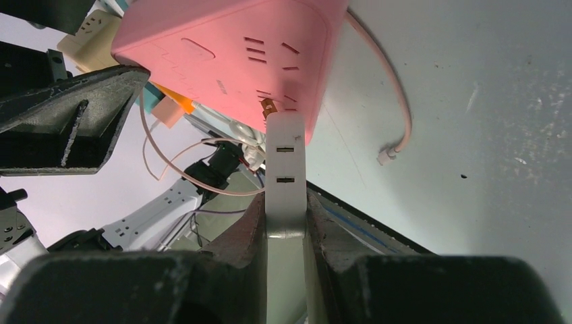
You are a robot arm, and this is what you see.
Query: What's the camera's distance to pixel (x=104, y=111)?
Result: I'd estimate 17.1 centimetres.
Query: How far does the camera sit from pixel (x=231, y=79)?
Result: Around 14.3 centimetres.
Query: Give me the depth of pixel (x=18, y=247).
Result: Close to 29.7 centimetres.
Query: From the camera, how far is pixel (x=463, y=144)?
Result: Estimated at 14.4 centimetres.
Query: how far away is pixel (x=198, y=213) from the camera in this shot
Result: Roughly 106.9 centimetres from the viewpoint.
